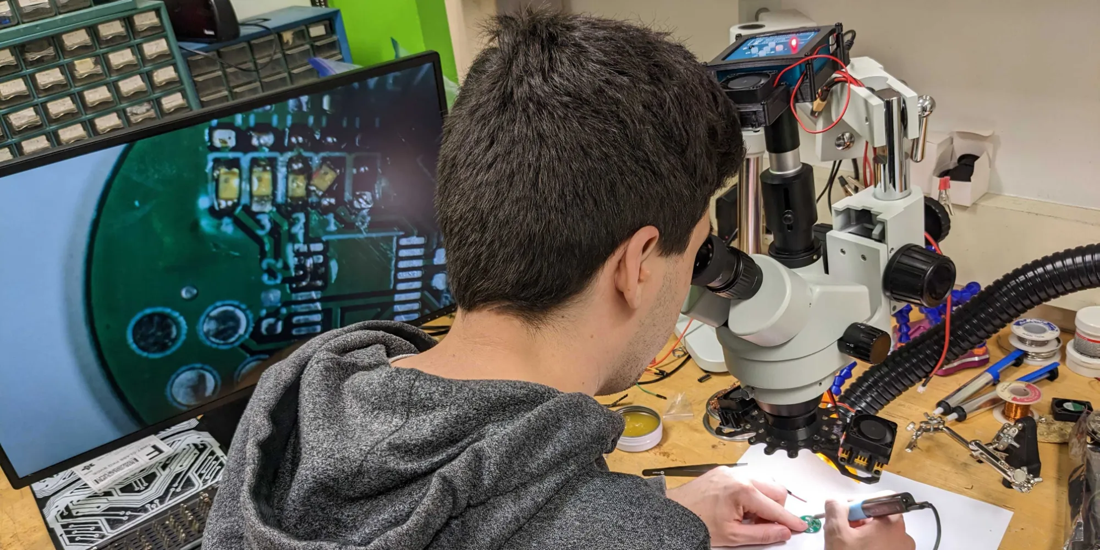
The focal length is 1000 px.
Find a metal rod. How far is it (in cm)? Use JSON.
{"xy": [891, 149], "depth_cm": 88.4}
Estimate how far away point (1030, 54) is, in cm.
120.9
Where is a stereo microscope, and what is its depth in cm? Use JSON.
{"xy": [808, 257], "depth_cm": 94.5}
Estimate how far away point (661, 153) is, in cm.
78.8
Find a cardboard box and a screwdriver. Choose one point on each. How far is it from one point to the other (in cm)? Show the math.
Cardboard box: pixel (948, 158), depth ≈ 130.7 cm
Screwdriver: pixel (978, 383), depth ≈ 114.4 cm
Gap across the image ≈ 27.8 cm
Depth gap = 130.7 − 114.4 = 16.3 cm
Straight-line distance = √(gap across the image² + depth gap²) = √(27.8² + 16.3²) = 32.2 cm
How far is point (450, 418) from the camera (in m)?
0.721
